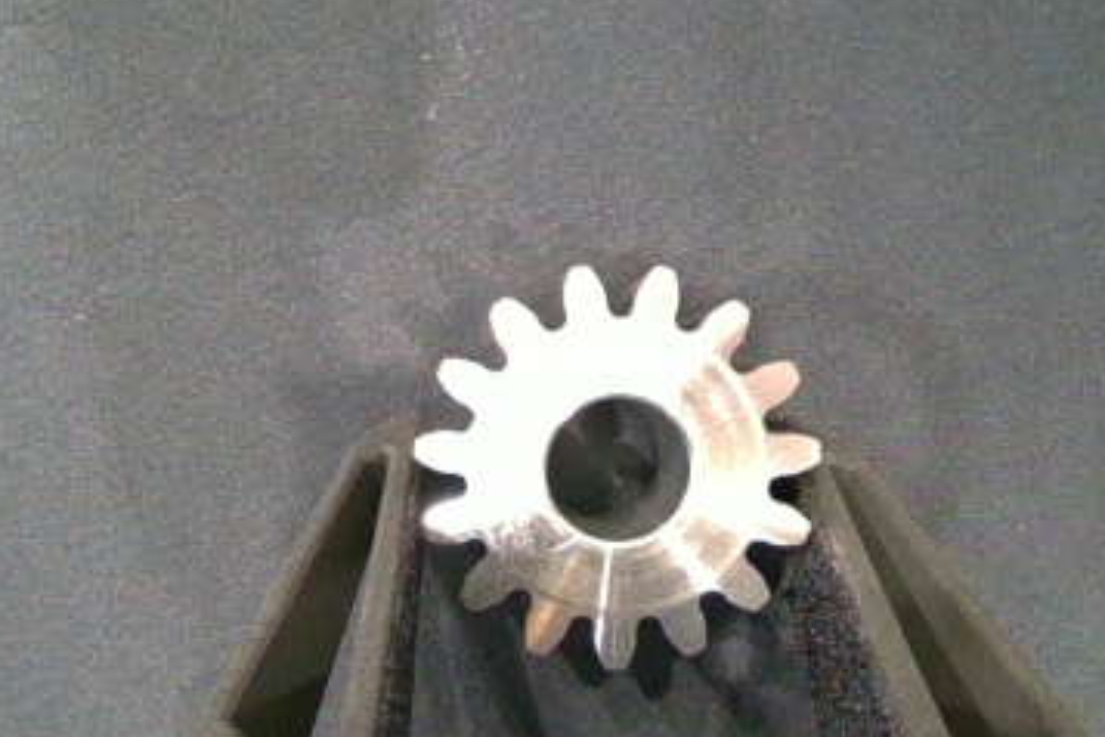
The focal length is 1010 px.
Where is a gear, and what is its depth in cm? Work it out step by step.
Position in the image: (592, 534)
Opposite edges: (563, 288), (663, 629)
Apparent span = √((663 - 563)² + (629 - 288)²) = 355 px
Actual span ≈ 3.9 cm
Distance = focal length · actual span / apparent span = 1010 · 3.9 / 355 = 11.1 cm
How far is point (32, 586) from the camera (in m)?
0.129
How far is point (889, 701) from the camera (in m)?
0.083
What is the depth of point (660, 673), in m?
0.133
